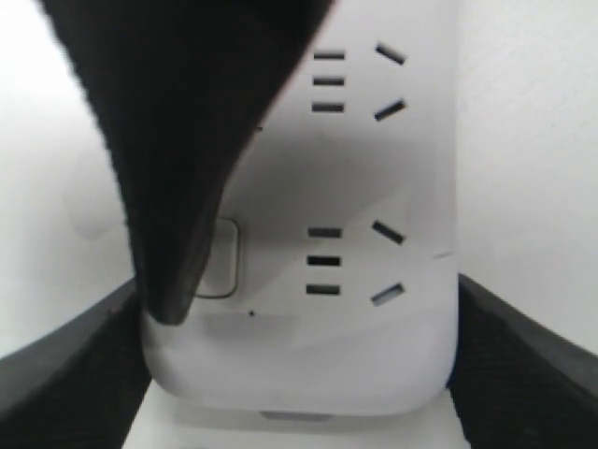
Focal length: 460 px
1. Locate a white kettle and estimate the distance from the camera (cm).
This photo doesn't show any white kettle.
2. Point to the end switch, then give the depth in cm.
(222, 267), 9.8 centimeters
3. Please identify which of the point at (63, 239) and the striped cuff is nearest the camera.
The camera can't see the striped cuff from here.
